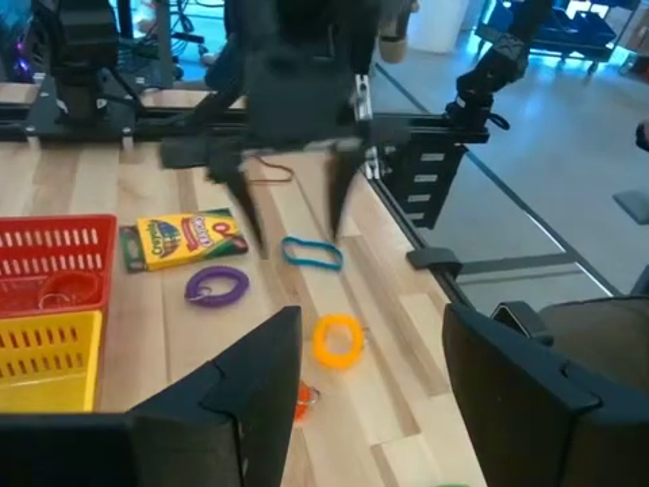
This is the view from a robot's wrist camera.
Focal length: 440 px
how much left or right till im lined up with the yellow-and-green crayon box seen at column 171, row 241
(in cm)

17.7 cm left.

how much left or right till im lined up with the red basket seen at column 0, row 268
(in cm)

29.7 cm left.

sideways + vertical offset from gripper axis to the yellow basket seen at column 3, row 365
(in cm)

24.0 cm left and 12.2 cm down.

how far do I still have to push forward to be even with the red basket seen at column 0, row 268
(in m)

0.241 m.

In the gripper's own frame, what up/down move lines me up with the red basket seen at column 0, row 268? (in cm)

8.6 cm down.

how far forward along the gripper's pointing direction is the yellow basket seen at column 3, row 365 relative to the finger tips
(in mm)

153 mm.

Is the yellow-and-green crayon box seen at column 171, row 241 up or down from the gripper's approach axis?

Down.

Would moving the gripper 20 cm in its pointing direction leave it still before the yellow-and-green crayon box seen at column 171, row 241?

Yes.

